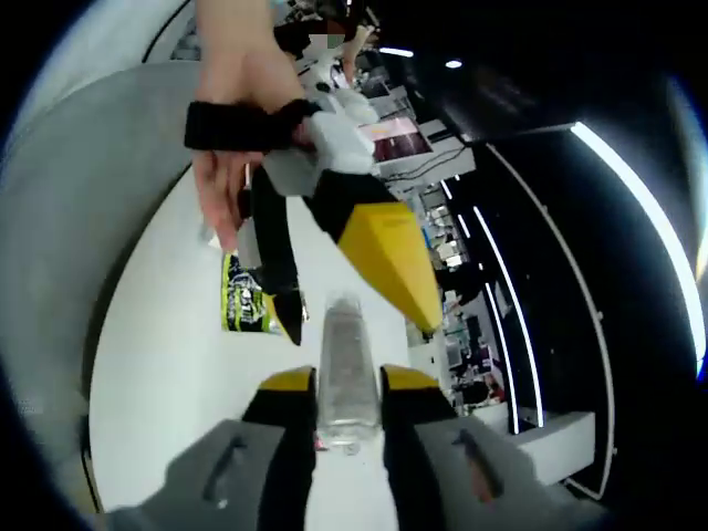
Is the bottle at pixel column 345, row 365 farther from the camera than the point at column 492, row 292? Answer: no
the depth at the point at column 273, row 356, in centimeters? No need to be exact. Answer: 34 centimeters
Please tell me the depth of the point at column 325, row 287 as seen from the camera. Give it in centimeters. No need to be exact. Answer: 58 centimeters
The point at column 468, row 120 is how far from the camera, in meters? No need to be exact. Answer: 0.43 meters
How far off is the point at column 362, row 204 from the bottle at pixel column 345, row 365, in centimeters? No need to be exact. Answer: 8 centimeters
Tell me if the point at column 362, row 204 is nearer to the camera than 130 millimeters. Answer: yes
